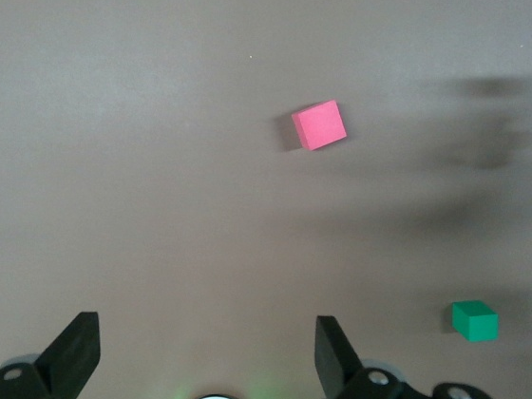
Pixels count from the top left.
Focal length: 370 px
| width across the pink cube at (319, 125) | 2.6 inches |
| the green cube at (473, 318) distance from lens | 24.8 inches |
